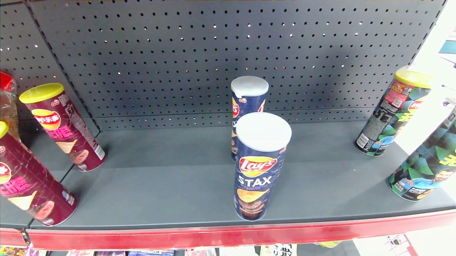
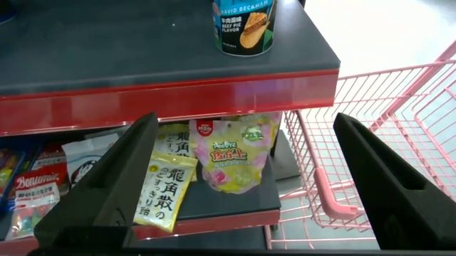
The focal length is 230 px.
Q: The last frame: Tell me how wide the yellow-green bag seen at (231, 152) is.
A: Maybe 15.5 cm.
